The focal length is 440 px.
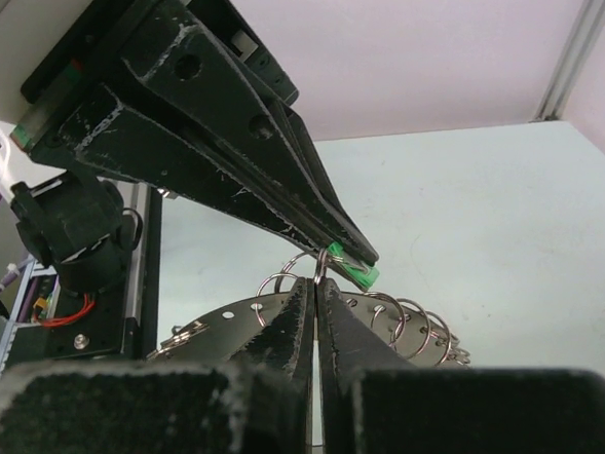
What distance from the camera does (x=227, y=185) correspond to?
0.495 feet

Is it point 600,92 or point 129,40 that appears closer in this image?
point 129,40

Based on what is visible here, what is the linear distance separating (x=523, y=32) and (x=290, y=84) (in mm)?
699

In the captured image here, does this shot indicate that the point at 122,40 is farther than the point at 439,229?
No

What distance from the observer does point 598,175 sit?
66.4 cm

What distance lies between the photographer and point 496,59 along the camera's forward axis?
0.748 metres

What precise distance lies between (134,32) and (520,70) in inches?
32.14

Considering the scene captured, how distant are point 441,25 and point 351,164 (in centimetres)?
26.5

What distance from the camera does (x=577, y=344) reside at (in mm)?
453

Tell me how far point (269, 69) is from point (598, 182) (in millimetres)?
664

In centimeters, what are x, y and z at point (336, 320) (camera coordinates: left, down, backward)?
(-0.8, 2.2, -10.2)

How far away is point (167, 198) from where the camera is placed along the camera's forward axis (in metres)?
0.612

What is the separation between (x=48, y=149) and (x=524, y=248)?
22.02 inches

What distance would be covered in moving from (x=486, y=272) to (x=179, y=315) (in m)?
0.360

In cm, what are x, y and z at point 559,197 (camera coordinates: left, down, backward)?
(-37.4, -4.3, -62.6)

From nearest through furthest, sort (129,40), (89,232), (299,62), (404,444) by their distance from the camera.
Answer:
(404,444) → (129,40) → (89,232) → (299,62)

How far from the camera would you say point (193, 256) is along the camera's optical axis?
1.777ft

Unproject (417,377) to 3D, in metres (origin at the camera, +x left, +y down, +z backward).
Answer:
(-0.009, 0.012, -0.034)

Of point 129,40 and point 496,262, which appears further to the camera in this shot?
point 496,262

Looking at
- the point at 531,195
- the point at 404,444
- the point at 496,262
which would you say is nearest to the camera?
the point at 404,444

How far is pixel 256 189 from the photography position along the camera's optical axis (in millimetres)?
153

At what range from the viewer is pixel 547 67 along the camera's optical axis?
2.544 ft

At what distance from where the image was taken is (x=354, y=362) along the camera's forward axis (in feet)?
0.258
